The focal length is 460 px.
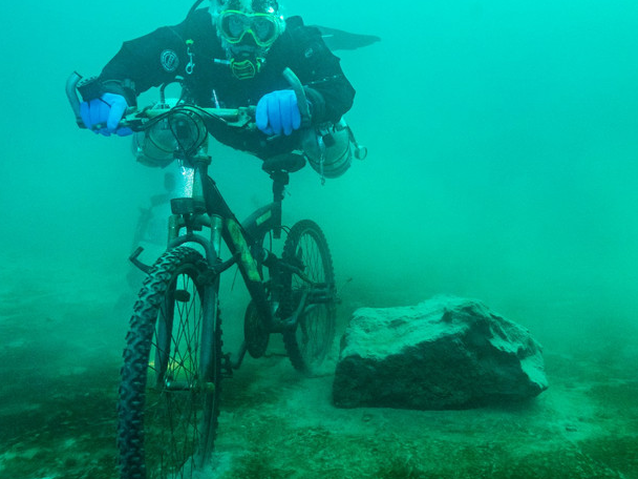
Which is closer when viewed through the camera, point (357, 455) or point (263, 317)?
point (357, 455)

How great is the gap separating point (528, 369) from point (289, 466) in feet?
6.27

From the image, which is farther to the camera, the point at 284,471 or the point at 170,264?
the point at 284,471

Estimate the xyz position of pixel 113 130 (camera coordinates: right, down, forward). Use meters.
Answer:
(-1.08, -0.57, 2.51)

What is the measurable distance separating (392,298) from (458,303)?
3771 millimetres

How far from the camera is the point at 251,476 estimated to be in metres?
2.37

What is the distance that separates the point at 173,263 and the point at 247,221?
57.5 inches

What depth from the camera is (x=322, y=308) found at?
4.35m

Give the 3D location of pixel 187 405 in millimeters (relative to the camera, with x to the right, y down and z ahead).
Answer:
(-795, 1010, 2848)

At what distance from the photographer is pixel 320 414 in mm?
3158

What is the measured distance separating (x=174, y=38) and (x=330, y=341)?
2.93 m

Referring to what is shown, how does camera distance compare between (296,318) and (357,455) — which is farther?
(296,318)

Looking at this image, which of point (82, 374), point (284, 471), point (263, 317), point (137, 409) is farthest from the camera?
point (82, 374)

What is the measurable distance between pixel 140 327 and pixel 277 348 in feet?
10.3

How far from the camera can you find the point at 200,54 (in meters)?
3.50

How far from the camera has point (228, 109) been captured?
2.57 metres

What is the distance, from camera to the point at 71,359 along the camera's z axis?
4.49 metres

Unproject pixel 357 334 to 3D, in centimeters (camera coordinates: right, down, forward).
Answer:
(30, 74, 358)

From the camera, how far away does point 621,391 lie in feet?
12.1

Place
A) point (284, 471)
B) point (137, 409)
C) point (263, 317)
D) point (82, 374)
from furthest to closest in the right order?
point (82, 374), point (263, 317), point (284, 471), point (137, 409)

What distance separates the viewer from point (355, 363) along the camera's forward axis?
127 inches

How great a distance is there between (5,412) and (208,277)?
6.72 ft

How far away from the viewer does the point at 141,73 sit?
3.14 m
